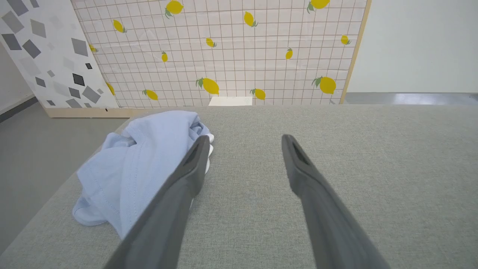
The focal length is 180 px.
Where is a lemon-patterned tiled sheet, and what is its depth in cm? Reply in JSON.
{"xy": [183, 50], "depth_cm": 86.6}
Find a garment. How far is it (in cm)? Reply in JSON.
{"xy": [123, 175], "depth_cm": 21.1}
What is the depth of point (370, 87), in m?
1.068
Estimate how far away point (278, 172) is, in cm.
27.5
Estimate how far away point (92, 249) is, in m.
0.205
